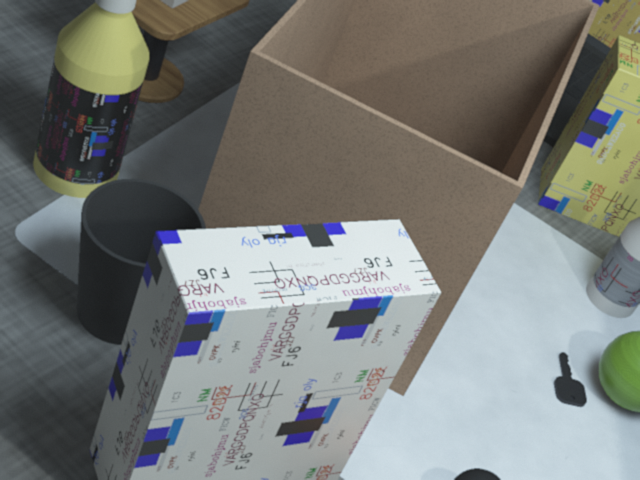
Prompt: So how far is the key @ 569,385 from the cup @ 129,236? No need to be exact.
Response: roughly 380 mm

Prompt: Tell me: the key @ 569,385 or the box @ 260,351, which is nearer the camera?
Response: the box

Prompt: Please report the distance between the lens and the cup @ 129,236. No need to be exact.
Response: roughly 862 mm

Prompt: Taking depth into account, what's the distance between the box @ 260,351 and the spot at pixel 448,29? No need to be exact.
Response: roughly 484 mm

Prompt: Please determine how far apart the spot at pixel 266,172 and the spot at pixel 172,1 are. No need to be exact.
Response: roughly 241 mm

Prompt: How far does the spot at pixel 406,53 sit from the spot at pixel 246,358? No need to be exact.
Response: roughly 494 mm

